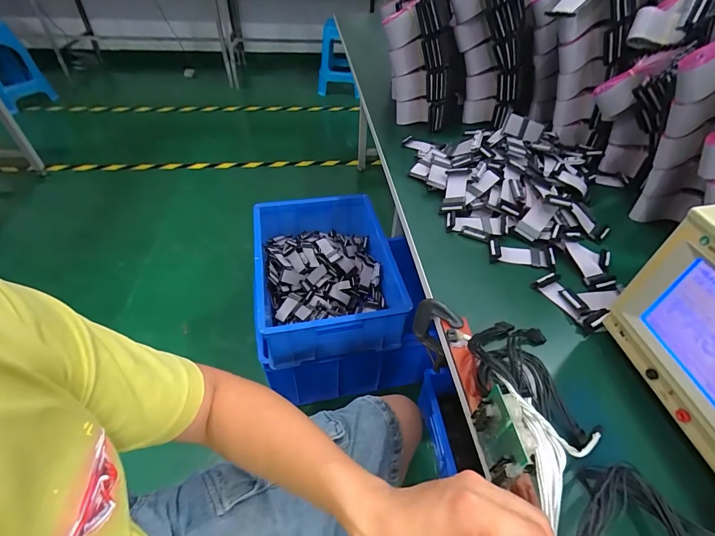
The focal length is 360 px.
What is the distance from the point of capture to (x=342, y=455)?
1.105 ft

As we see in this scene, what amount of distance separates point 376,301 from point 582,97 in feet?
2.16

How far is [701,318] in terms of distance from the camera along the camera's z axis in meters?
0.33

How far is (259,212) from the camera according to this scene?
3.587 ft

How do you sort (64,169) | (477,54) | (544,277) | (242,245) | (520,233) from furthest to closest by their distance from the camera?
(64,169) > (242,245) > (477,54) > (520,233) > (544,277)

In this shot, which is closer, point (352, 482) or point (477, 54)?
point (352, 482)

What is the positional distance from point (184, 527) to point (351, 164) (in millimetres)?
2023

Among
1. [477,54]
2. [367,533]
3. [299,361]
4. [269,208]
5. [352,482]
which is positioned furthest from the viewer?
[269,208]

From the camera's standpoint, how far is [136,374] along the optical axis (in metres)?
0.31

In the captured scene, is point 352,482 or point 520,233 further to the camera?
point 520,233

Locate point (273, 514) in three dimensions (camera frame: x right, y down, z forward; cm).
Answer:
(-10.0, 29.1, 42.5)

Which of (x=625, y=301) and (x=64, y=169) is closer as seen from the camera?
(x=625, y=301)

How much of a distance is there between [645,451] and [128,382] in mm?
497

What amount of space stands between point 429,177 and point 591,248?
10.95 inches

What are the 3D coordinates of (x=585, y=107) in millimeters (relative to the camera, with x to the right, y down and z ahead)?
(449, -316, 707)

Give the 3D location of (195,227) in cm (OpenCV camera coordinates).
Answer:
(-78.0, -19.8, 173.8)

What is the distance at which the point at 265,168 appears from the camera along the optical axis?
2288 mm

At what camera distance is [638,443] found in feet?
1.22

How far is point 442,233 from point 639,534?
40.7cm

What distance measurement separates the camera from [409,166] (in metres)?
0.68

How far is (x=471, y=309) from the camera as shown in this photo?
20.69 inches

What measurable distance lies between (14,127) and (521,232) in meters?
2.62

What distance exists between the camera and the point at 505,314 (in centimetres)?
49.8
